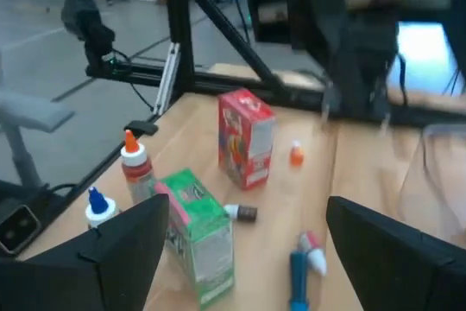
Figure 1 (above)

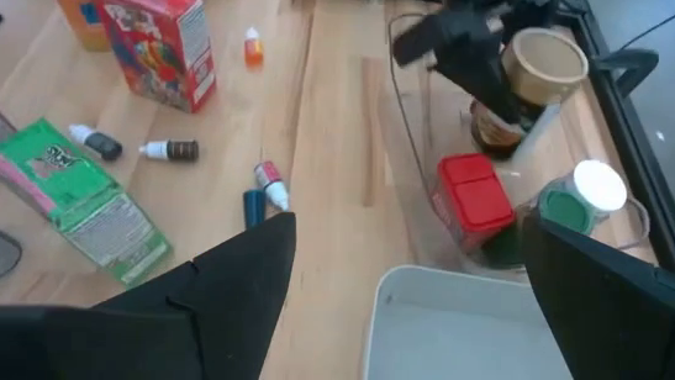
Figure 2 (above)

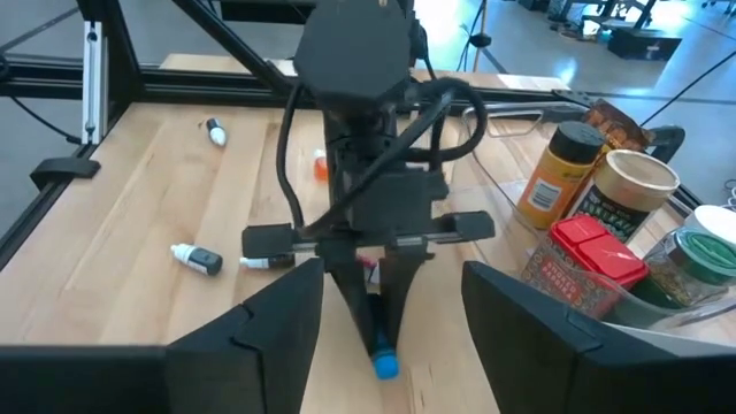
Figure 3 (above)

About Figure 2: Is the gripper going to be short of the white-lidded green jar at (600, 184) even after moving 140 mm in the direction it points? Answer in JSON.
{"answer": true}
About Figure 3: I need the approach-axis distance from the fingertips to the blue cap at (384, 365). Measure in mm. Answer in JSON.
{"answer_mm": 102}
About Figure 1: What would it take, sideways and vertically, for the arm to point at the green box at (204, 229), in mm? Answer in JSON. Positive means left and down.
{"left_mm": 28, "down_mm": 66}
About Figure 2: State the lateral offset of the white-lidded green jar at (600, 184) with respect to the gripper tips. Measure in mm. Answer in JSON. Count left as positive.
{"left_mm": -162}
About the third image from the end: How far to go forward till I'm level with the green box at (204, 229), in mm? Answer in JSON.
{"answer_mm": 78}
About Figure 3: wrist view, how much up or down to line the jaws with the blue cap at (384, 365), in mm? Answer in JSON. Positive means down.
{"down_mm": 131}
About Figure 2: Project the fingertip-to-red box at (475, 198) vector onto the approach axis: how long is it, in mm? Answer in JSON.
{"answer_mm": 188}
